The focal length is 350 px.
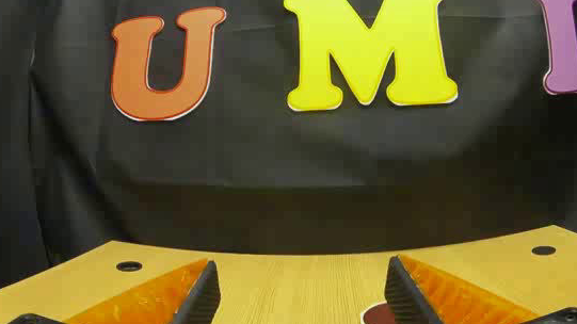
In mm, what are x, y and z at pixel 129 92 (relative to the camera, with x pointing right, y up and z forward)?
(-392, 183, 754)

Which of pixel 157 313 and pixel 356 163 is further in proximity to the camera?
pixel 356 163

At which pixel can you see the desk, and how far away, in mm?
(288, 288), 484 mm

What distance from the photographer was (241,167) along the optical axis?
2.381 ft

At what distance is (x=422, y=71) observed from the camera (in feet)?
2.258

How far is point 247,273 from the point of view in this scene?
536 millimetres

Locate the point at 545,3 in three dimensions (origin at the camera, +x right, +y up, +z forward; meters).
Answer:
(0.667, 0.445, 0.604)

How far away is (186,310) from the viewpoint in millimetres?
104

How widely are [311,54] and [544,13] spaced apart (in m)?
0.632

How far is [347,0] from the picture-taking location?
0.698m

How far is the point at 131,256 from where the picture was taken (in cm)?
56.9

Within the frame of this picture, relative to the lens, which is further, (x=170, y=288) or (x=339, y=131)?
(x=339, y=131)

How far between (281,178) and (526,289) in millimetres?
525

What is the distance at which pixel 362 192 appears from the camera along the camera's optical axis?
27.81 inches

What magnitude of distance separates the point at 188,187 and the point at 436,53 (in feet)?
2.148

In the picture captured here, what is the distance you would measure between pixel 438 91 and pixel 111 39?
83.5cm

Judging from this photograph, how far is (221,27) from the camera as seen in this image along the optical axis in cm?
72.4
